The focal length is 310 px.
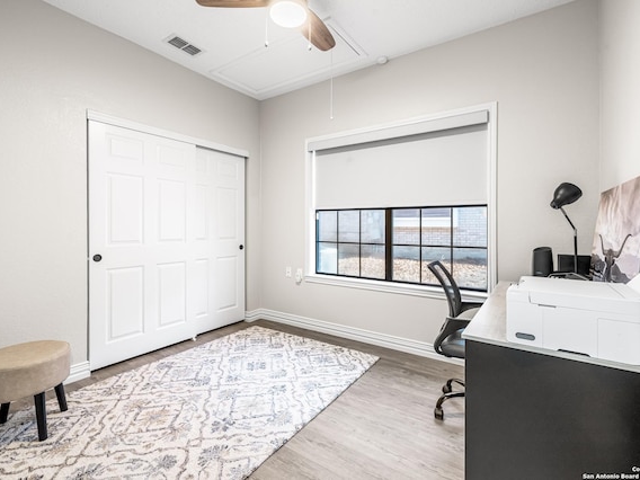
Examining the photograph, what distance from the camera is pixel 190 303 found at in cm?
340

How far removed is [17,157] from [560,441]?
11.4 feet

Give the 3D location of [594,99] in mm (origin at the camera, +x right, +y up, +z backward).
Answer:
(1978, 1011, -2271)

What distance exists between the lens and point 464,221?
2893 mm

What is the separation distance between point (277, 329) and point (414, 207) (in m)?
2.09

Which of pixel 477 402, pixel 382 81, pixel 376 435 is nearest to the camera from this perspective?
pixel 477 402

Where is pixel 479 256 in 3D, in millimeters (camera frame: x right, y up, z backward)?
(1441, -148, -2843)

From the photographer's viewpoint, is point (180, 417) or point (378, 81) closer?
point (180, 417)

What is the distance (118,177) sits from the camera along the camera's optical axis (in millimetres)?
2779

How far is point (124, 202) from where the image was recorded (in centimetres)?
282

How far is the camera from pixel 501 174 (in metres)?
2.62

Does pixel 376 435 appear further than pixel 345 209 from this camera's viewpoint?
No

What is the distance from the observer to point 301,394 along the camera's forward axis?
2271mm

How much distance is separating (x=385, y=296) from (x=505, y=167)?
1585 millimetres

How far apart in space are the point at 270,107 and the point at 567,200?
3.35 meters

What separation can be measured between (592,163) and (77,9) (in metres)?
4.07

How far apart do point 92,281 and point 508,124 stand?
12.1 feet

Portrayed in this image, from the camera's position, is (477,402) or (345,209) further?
(345,209)

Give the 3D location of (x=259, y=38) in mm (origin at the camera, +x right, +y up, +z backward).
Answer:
(-541, 1804, -2815)

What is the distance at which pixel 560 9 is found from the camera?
7.81 feet

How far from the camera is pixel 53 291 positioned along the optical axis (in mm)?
2414

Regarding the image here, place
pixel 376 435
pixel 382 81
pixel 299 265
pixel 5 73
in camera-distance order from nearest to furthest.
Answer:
1. pixel 376 435
2. pixel 5 73
3. pixel 382 81
4. pixel 299 265

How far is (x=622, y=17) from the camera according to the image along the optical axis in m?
1.80
